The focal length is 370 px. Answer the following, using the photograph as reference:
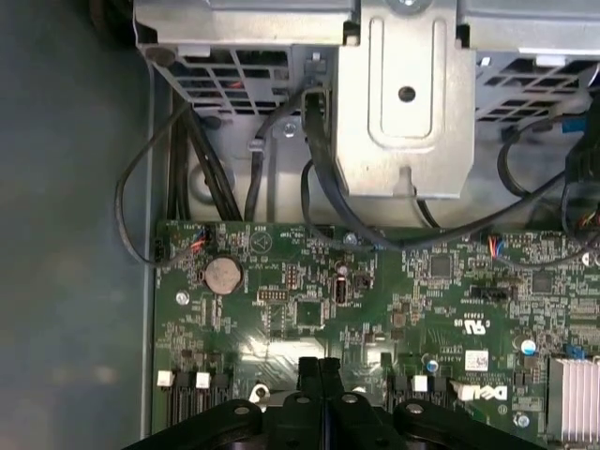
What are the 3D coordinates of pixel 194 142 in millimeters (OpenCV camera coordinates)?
(-61, -51, 219)

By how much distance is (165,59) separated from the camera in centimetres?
14.4

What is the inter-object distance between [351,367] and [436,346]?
5.0 centimetres

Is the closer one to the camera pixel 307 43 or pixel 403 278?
pixel 307 43

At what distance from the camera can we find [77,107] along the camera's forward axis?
0.455 ft

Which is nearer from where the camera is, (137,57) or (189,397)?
(137,57)

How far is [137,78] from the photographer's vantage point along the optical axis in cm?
18.7

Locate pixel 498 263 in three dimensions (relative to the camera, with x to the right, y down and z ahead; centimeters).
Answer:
(11.4, 2.0, 21.0)

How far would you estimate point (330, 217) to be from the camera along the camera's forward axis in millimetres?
221

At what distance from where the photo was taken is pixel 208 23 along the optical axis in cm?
13.2

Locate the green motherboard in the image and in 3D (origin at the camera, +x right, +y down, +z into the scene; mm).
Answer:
(309, 309), at (7, 46, 211)

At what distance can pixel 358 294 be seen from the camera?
0.692ft

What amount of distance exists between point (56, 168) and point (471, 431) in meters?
0.153

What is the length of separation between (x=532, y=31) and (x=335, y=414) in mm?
146

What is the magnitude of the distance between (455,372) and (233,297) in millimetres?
133

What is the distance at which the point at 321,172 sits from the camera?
0.466 feet

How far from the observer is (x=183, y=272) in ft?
0.697

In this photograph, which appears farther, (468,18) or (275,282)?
(275,282)
